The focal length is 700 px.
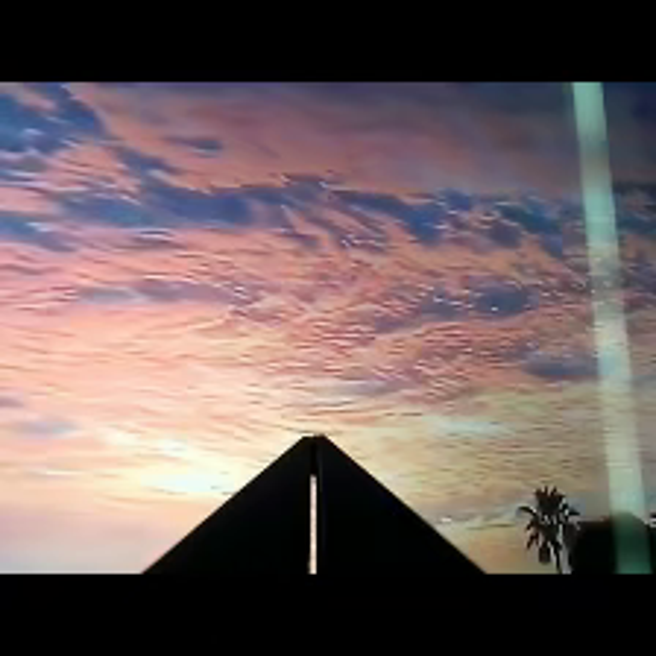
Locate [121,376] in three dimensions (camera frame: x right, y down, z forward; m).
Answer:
(-0.118, 0.024, 0.452)

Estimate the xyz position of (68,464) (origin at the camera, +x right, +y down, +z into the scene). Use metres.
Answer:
(-0.144, 0.076, 0.429)

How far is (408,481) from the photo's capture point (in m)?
0.494

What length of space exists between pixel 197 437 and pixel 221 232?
13.8 centimetres

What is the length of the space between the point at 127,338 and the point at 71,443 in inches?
2.93

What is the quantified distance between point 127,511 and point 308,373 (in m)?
0.148

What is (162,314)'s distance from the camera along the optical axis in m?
0.468

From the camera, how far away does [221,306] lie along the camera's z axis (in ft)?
1.549

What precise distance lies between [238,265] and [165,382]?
0.304 feet

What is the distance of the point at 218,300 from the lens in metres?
0.471

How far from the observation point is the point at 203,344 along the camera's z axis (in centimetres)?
46.6

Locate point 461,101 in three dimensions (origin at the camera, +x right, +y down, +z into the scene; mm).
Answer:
(119, -184, 540)

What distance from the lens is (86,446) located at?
0.434m

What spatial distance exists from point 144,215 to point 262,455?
17.7 centimetres

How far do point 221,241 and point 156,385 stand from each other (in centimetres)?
10.5

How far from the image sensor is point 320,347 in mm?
488

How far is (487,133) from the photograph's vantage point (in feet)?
1.802

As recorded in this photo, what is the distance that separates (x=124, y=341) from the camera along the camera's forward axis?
1.492 ft
